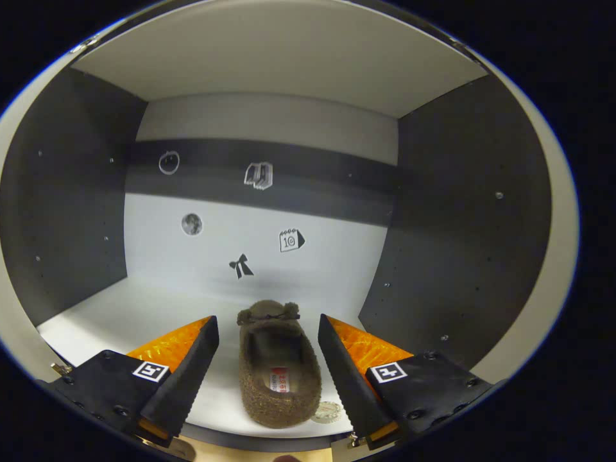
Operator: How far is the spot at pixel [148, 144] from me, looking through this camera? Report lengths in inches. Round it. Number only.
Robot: 10
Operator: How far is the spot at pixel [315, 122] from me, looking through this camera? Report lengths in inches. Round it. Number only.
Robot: 12
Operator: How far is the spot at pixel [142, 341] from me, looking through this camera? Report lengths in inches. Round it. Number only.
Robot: 7
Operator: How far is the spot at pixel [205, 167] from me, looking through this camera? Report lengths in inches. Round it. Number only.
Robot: 12
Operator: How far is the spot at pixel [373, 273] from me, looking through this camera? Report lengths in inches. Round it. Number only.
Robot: 14
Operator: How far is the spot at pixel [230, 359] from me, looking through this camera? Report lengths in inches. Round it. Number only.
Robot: 8
